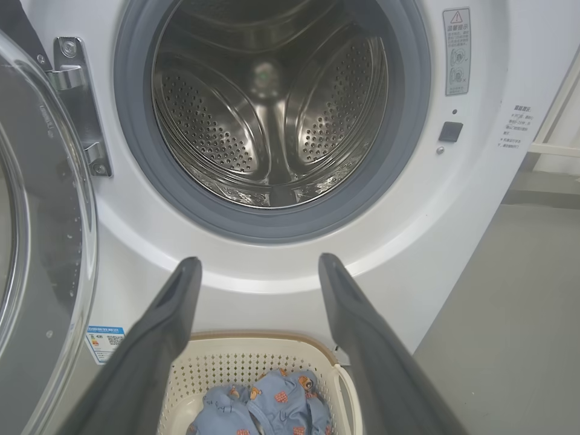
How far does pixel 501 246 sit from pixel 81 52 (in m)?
1.193

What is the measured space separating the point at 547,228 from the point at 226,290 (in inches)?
49.98

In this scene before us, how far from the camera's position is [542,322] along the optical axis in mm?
750

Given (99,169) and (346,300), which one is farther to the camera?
(99,169)

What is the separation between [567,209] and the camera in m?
1.320

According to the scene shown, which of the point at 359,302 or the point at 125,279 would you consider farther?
the point at 125,279

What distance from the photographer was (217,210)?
38.8 centimetres

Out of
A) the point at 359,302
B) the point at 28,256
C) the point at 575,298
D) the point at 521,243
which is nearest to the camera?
the point at 359,302

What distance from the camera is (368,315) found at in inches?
3.27

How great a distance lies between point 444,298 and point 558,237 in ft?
3.133

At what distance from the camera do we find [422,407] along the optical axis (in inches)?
2.44

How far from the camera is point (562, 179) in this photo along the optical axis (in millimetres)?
1443

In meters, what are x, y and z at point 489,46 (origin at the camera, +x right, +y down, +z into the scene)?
(0.196, -0.167, 0.297)

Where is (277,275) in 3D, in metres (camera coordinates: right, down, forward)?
(-0.020, 0.086, 0.443)

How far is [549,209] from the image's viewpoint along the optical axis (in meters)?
1.302

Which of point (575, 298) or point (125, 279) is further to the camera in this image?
point (575, 298)

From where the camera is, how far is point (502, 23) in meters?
0.280

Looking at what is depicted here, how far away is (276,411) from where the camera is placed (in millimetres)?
440

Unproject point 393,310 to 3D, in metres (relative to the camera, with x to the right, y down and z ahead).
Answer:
(0.160, 0.146, 0.485)

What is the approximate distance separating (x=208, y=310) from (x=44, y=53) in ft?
1.203

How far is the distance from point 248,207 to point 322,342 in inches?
10.63

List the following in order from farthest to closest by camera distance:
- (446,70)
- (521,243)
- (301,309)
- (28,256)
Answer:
(521,243), (301,309), (446,70), (28,256)

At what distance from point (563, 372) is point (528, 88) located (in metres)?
0.638
